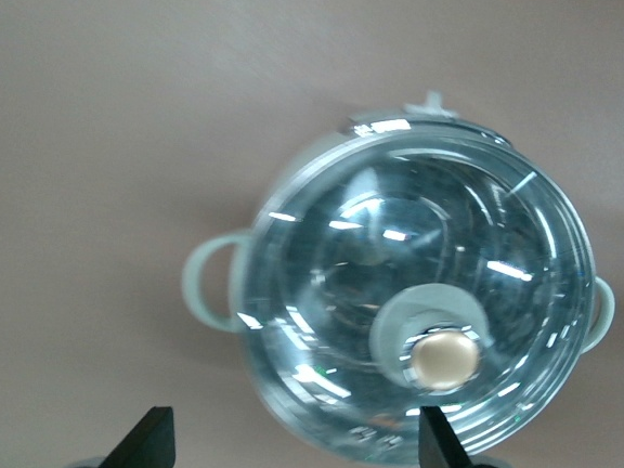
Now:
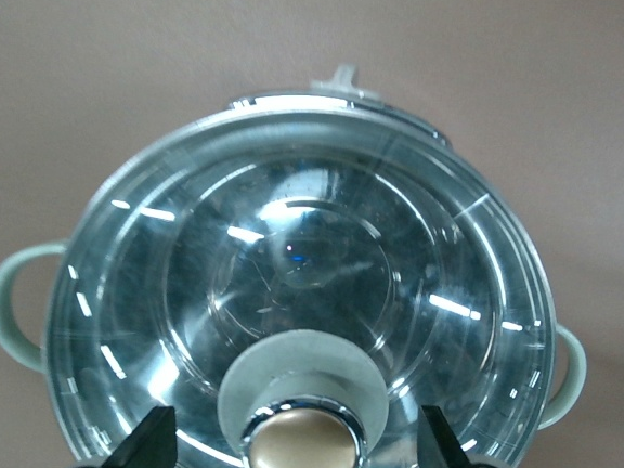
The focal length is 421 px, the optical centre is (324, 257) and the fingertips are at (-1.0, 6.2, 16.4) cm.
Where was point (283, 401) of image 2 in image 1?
[428, 328]
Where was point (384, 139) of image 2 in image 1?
[466, 147]
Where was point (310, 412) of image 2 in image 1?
[446, 332]
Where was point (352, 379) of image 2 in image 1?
[463, 313]
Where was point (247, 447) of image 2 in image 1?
[407, 362]
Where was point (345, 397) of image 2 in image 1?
[463, 323]
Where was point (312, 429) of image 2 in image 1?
[449, 343]
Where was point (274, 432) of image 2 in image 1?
[426, 348]
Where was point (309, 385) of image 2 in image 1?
[440, 316]
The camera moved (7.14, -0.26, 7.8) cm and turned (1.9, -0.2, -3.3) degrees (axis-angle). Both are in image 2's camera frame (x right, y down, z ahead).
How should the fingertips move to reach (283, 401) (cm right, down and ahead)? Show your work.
In image 1: (428, 328)
Lens distortion: small
Without the rotation = (428, 328) rotated by (-1.9, 0.2, 3.3) degrees = (426, 348)
Disparity in x = 426 - 283 = 143 px
Pixels from centre = 426 - 324 = 102 px
Depth = (focal length · move right - pixels from centre · move ahead) / disparity = (421 · 7.14 - 102 · 7.8) / 143 = (3005.94 - 795.6) / 143 = 2210.34 / 143 = 15.5 cm
Right of the camera = (x - centre x) · depth / focal length = (283 - 324) · 15.5 / 421 = -1.5 cm
Down from the camera = (y - centre y) · depth / focal length = (401 - 257) · 15.5 / 421 = 5.3 cm
Offset = (right, down, depth) - fingertips = (-1.5, 5.3, 15.5) - (-1.0, 6.2, 16.4) = (-0.5, -0.9, -0.9) cm
Would closing now pinch that exact spot? yes
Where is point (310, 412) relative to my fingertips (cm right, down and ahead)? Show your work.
In image 1: (446, 332)
Lens distortion: small
Without the rotation = (446, 332) rotated by (-1.9, 0.2, 3.3) degrees = (443, 354)
Disparity in x = 443 - 310 = 133 px
Pixels from centre = 443 - 324 = 119 px
Depth = (focal length · move right - pixels from centre · move ahead) / disparity = (421 · 7.14 - 119 · 7.8) / 133 = (3005.94 - 928.2) / 133 = 2077.74 / 133 = 15.6 cm
Right of the camera = (x - centre x) · depth / focal length = (310 - 324) · 15.6 / 421 = -0.5 cm
Down from the camera = (y - centre y) · depth / focal length = (412 - 257) · 15.6 / 421 = 5.7 cm
Offset = (right, down, depth) - fingertips = (-0.5, 5.7, 15.6) - (-1.0, 6.2, 16.4) = (0.5, -0.5, -0.8) cm
Would closing now pinch that exact spot? yes
